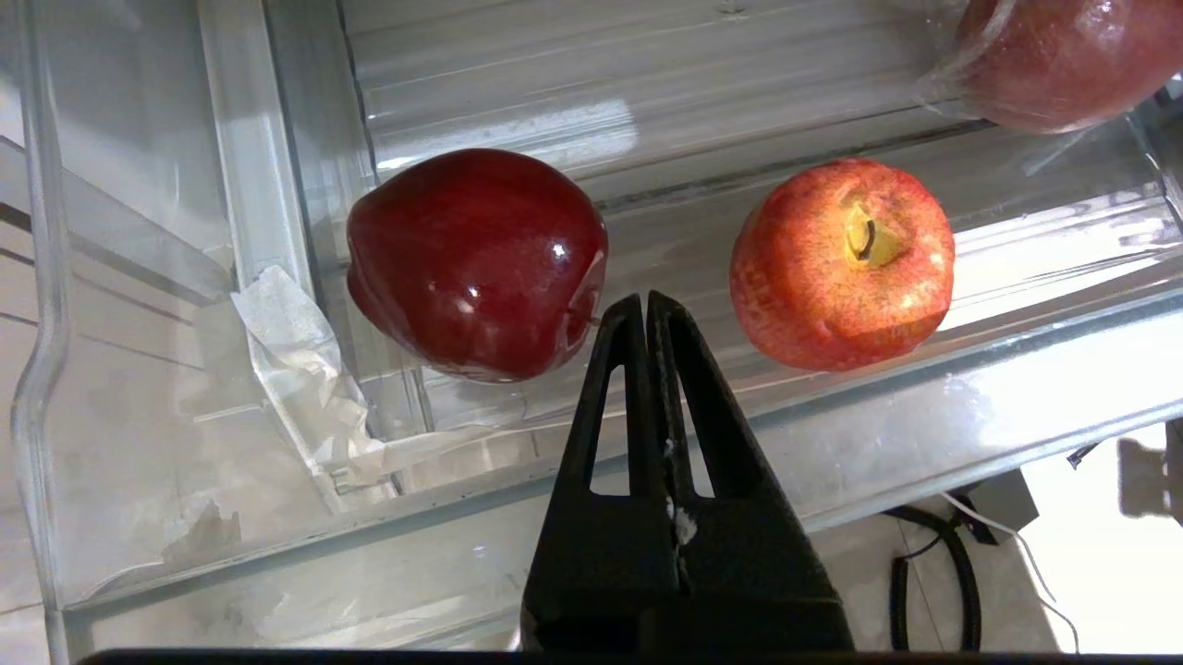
Query: Direction check: does moving the orange-red apple near (841,263) to the dark red apple near (476,263) mean going left or right in the image?
Result: left
Query: Would the robot find the dark red apple near (476,263) narrow enough for its fingers, which open to 6 cm?
Result: no
